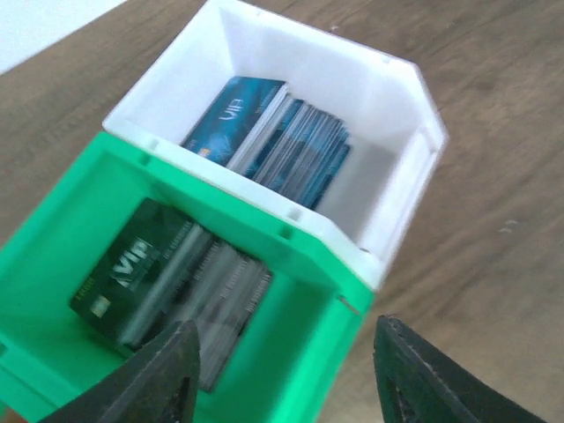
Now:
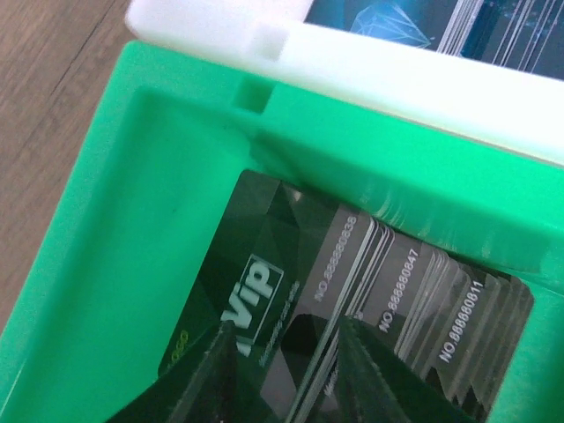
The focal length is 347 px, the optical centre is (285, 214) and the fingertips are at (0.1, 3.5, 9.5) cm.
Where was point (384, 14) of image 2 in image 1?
[220, 138]
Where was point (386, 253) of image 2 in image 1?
[203, 241]
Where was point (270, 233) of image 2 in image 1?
[150, 228]
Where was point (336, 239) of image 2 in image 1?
[181, 232]
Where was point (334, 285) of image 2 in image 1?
[175, 252]
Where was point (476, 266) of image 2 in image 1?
[246, 254]
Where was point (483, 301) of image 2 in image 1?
[246, 271]
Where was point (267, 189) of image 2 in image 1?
[153, 207]
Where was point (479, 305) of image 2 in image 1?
[244, 272]
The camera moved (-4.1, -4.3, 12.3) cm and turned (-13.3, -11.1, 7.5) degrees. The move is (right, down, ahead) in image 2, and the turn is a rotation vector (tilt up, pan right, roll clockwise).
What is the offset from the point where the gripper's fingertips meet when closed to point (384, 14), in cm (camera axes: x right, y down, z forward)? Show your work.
In image 1: (220, 138)
Lens distortion: small
Corrected for the turn = (220, 138) rotated by (13.3, 11.1, -7.5) degrees = (270, 56)
Disparity in x = 270 − 384 = -114 px
Pixels from centre = 270 − 285 = -15 px
Depth = (focal length × move right − pixels from centre × move ahead) / disparity = (347 × (-4.1) − (-15) × 12.3) / (-114) = (-1422.7 − (-184.5)) / (-114) = -1238.2 / (-114) = 10.9 cm
Right of the camera = (x − centre x) × depth / focal length = (384 − 285) × 10.9 / 347 = 3.1 cm
Down from the camera = (y − centre y) × depth / focal length = (14 − 214) × 10.9 / 347 = -6.3 cm
From the fingertips = (right, down, depth) − fingertips = (3.1, -6.3, 10.9) − (0.1, 3.5, 9.5) = (3.0, -9.8, 1.4) cm
Between the fingers? no
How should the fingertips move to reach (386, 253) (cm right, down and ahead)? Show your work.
In image 1: (203, 241)
Lens distortion: small
Corrected for the turn = (203, 241) rotated by (13.3, 11.1, -7.5) degrees = (270, 166)
Disparity in x = 270 − 386 = -116 px
Pixels from centre = 270 − 285 = -15 px
Depth = (focal length × move right − pixels from centre × move ahead) / disparity = (347 × (-4.1) − (-15) × 12.3) / (-116) = (-1422.7 − (-184.5)) / (-116) = -1238.2 / (-116) = 10.7 cm
Right of the camera = (x − centre x) × depth / focal length = (386 − 285) × 10.7 / 347 = 3.1 cm
Down from the camera = (y − centre y) × depth / focal length = (253 − 214) × 10.7 / 347 = 1.2 cm
From the fingertips = (right, down, depth) − fingertips = (3.1, 1.2, 10.7) − (0.1, 3.5, 9.5) = (3.0, -2.3, 1.2) cm
Between the fingers? no
